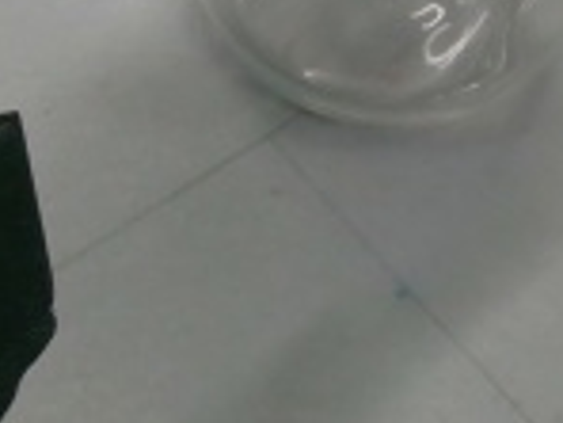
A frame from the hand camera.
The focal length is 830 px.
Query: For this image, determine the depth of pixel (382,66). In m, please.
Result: That's 0.179 metres.
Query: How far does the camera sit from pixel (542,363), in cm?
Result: It's 14.6 centimetres away.
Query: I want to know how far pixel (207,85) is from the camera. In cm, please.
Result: It's about 17.6 centimetres away.
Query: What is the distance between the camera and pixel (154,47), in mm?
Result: 181 millimetres.
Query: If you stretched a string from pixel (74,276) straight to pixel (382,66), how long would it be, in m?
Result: roughly 0.076 metres
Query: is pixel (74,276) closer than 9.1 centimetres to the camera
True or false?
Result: false
